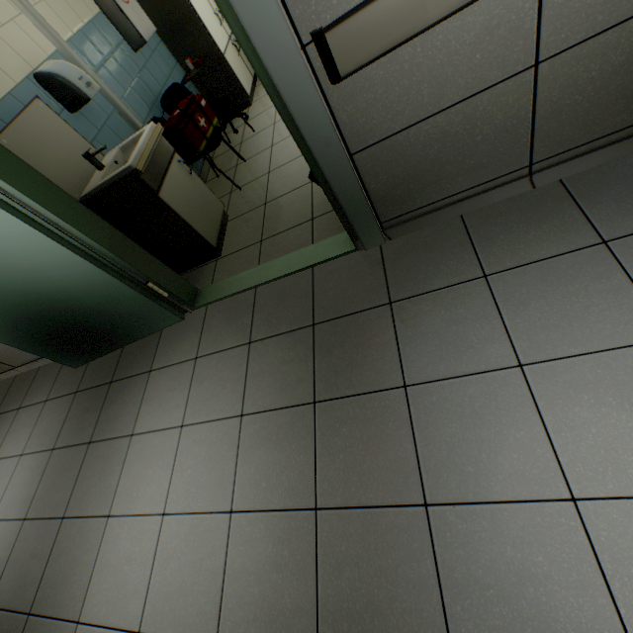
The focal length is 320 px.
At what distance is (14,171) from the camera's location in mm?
1731

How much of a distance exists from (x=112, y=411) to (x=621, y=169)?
143 inches

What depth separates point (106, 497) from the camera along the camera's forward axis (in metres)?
2.13

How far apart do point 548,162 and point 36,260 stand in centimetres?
304

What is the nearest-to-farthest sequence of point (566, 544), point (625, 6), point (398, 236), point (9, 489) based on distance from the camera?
1. point (566, 544)
2. point (625, 6)
3. point (398, 236)
4. point (9, 489)

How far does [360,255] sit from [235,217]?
5.34ft

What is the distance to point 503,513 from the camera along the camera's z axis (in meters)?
1.16

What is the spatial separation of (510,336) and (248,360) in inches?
59.9

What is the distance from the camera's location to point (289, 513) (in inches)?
59.7

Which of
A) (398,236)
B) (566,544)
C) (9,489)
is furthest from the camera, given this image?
(9,489)

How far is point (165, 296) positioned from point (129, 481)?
1311 millimetres

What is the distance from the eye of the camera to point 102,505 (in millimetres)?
2109

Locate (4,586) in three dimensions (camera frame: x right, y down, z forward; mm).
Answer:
(-2141, 1849, 2172)

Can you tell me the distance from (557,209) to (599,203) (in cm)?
17

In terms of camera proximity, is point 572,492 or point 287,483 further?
point 287,483

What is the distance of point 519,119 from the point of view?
1463 millimetres

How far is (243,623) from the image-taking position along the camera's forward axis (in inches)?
54.3

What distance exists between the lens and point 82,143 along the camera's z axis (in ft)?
8.38

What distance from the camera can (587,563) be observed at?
39.7 inches

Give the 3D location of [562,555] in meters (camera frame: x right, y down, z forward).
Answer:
(0.81, 0.79, 1.04)

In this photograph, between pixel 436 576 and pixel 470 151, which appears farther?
pixel 470 151

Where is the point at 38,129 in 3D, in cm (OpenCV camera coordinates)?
(-199, -134, 227)

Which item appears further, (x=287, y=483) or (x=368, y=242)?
(x=368, y=242)
